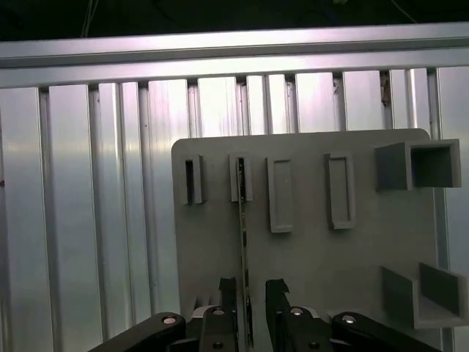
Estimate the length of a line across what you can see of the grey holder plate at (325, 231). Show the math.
Actual size ~ 20.5 cm
Opposite edges: (177, 244), (434, 237)
Apparent size = sqrt((434 - 177)**2 + (244 - 237)**2) = 257 px
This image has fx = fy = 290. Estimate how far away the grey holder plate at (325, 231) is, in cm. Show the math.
Depth = focal length * actual size / apparent size = 290 * 20.5 / 257 = 23.1 cm
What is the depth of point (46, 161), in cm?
23.4
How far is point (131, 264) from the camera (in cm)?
23.3
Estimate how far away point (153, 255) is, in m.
0.23
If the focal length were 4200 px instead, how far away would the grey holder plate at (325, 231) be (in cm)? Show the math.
Depth = focal length * actual size / apparent size = 4200 * 20.5 / 257 = 335.0 cm
